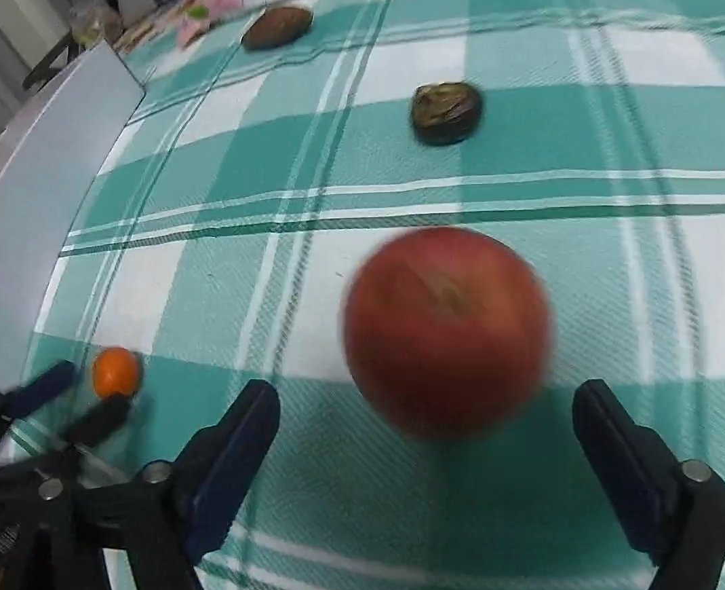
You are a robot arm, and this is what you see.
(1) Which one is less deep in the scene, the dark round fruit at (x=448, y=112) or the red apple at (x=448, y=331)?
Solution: The red apple.
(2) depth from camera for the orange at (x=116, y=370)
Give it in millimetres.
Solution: Approx. 200 mm.
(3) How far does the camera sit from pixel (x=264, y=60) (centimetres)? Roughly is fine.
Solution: Approx. 34 cm.
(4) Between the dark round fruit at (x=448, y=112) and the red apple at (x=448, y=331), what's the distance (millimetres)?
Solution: Approx. 141 mm.
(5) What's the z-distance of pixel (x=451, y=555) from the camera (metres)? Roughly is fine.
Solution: Approx. 0.13 m.
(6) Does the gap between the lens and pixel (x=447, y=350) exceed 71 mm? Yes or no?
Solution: Yes.
